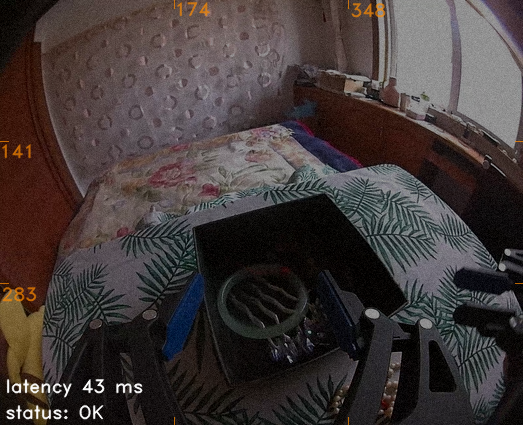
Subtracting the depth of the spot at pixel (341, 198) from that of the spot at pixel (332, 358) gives -13.9 centimetres.
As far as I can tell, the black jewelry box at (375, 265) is 13.3 centimetres from the camera.
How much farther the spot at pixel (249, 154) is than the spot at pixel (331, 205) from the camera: 82.9 centimetres.
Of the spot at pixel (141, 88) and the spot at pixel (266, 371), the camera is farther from the spot at pixel (141, 88).
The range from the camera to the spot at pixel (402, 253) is 19.5 centimetres.
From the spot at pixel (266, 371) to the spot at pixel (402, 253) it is 19.5 centimetres.
